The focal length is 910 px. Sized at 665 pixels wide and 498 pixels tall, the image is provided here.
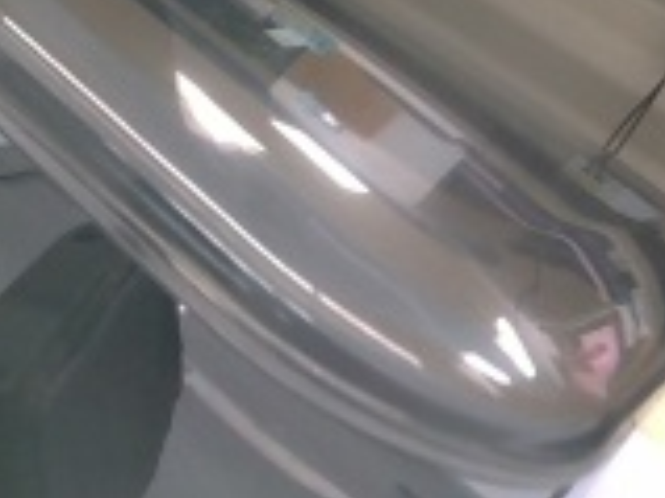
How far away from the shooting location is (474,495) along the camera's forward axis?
10.37 inches

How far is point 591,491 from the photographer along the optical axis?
0.281m

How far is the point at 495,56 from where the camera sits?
148.7 cm

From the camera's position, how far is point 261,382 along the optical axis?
27.5 cm

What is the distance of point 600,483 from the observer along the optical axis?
28.4cm

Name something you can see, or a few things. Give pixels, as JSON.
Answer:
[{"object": "lid", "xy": [219, 144]}]

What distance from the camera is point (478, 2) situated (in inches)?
58.05

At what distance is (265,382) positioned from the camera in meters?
0.275

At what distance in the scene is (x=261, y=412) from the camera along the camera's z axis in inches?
10.47
